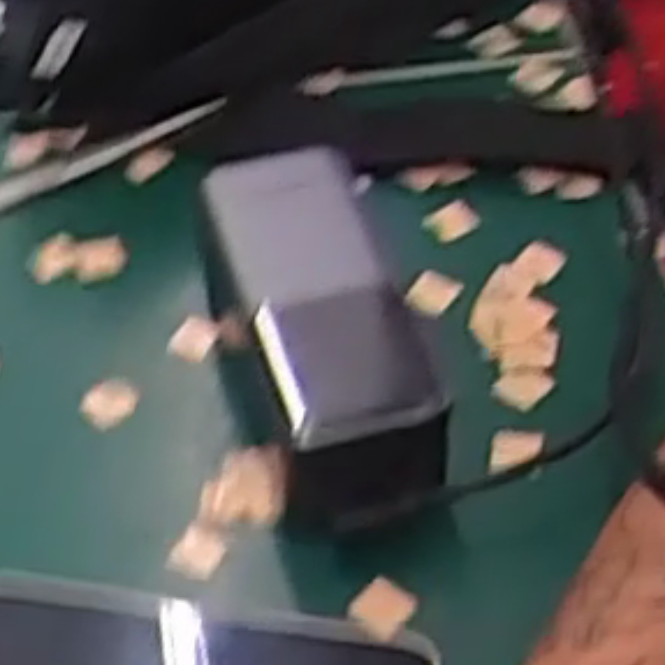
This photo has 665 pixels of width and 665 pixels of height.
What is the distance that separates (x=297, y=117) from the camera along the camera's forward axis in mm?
629

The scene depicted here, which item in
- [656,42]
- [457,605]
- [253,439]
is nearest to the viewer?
[457,605]

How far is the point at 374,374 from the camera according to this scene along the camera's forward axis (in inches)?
18.12

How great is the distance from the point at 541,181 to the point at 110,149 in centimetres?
16.8

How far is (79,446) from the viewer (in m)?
0.508

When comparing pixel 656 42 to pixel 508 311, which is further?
pixel 656 42

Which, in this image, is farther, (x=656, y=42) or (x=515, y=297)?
(x=656, y=42)

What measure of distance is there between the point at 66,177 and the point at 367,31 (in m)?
0.138

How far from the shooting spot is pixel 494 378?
1.753ft

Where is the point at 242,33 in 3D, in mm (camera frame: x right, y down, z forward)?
(-36, -117, 616)

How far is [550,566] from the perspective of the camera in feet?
1.540

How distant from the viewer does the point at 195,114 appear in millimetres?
609

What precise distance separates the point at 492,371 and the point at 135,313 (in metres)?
0.130

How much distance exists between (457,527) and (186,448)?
0.327 feet

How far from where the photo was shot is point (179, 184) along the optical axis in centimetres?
60.1

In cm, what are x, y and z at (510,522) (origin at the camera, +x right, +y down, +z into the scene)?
(5.5, 5.8, 47.0)

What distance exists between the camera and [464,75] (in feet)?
2.136

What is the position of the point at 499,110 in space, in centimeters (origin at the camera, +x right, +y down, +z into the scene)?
(6.5, -8.7, 62.6)

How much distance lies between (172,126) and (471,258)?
13.1 cm

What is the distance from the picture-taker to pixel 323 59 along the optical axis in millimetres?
644

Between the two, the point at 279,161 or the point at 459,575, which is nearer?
the point at 459,575

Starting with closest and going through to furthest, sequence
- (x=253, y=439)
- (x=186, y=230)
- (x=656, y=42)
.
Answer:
(x=253, y=439) < (x=186, y=230) < (x=656, y=42)

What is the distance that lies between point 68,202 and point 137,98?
58 millimetres
